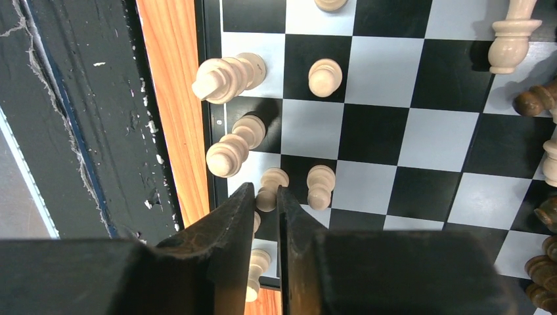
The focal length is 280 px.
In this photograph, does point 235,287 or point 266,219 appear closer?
point 235,287

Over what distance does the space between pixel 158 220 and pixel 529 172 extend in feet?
0.78

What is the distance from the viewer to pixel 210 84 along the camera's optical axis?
96 millimetres

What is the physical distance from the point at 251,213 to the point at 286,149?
0.157ft

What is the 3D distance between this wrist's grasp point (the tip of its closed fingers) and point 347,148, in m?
0.05

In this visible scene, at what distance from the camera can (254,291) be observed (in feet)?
0.55

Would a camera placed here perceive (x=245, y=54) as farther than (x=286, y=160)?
No

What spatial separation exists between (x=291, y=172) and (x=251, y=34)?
0.08 metres

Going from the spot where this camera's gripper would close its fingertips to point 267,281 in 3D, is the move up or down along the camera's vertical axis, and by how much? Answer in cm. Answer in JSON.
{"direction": "down", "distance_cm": 7.3}

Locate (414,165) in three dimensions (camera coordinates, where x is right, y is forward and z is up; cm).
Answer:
(7.4, 14.8, -0.5)

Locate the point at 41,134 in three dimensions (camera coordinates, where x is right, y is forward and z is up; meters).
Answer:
(-0.173, 0.206, 0.016)

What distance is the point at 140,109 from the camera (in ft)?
0.61

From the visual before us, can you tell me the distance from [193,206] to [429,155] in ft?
0.52

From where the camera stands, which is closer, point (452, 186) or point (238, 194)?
point (238, 194)

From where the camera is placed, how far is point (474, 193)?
0.15 meters

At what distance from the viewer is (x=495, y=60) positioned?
115mm

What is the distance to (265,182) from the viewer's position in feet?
0.53

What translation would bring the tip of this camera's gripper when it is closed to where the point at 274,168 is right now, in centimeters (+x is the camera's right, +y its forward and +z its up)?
(0.5, 1.5, 1.0)

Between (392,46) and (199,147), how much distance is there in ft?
0.42

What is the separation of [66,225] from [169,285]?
26.0 centimetres

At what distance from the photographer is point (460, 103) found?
0.13 metres

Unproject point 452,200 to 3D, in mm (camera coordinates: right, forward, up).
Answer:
(96, 152, -24)

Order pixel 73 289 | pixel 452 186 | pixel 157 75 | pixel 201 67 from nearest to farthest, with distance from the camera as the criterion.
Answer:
pixel 73 289, pixel 201 67, pixel 452 186, pixel 157 75

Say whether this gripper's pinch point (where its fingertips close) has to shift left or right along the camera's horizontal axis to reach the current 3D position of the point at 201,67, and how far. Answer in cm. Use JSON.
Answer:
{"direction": "left", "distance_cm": 2.1}

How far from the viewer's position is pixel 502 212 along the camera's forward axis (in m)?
0.15

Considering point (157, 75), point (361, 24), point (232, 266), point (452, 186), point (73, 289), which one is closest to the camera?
point (73, 289)

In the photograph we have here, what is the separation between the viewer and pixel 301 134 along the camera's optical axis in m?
0.15
